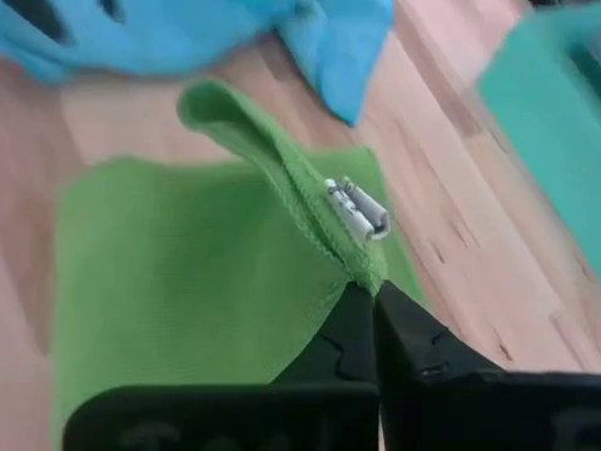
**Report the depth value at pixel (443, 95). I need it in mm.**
344 millimetres.

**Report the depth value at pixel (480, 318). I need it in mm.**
269 millimetres.

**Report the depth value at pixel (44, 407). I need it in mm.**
179 millimetres.

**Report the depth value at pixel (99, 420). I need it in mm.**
36 millimetres.

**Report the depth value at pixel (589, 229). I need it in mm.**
316 millimetres.

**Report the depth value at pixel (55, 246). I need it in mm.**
203 millimetres.

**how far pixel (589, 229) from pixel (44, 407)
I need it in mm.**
380 millimetres.

